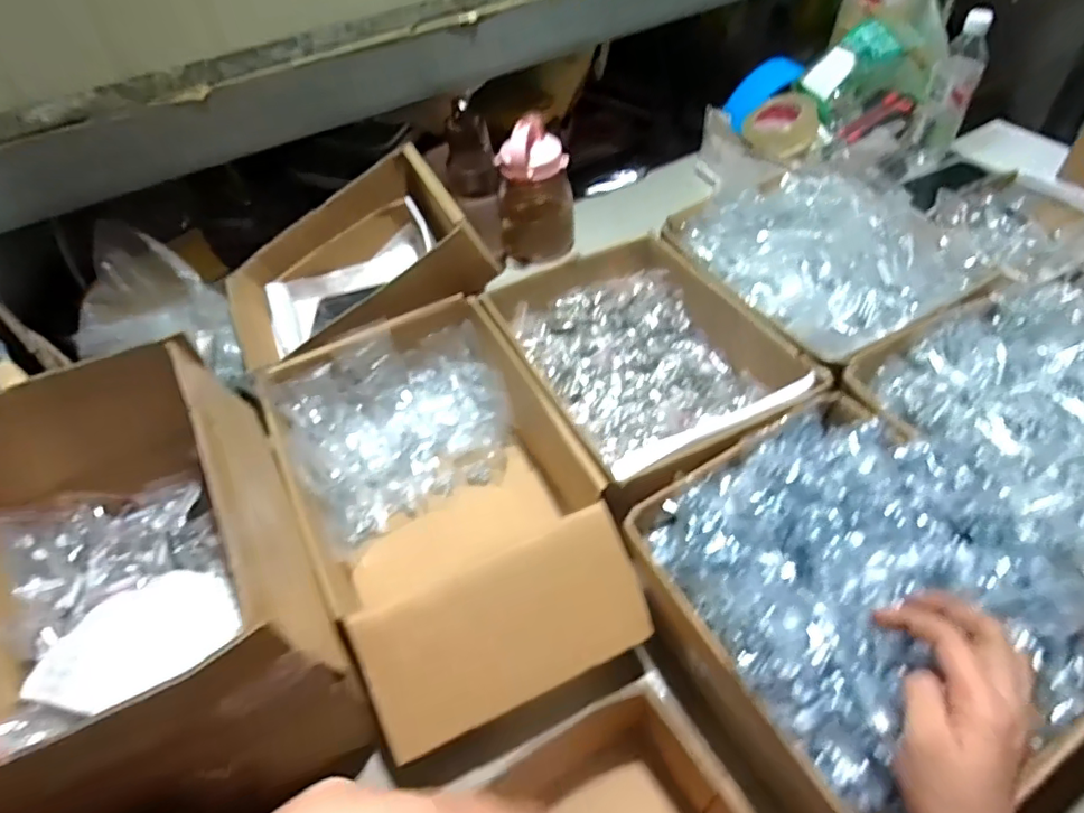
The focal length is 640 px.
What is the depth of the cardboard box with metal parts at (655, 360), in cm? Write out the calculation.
Endpoints: (573, 255), (706, 460)
Actual size: about 27.6 cm
Size in the image = sqrt((706 - 573)^2 + (460 - 255)^2) = 244 px
Depth = focal length * actual size / size in the image = 640 * 27.6 / 244 = 72.4 cm
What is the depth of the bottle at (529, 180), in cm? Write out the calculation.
Endpoints: (529, 112), (540, 263)
Actual size: about 21.8 cm
Size in the image = sqrt((540 - 529)^2 + (263 - 112)^2) = 151 px
Depth = focal length * actual size / size in the image = 640 * 21.8 / 151 = 92.4 cm
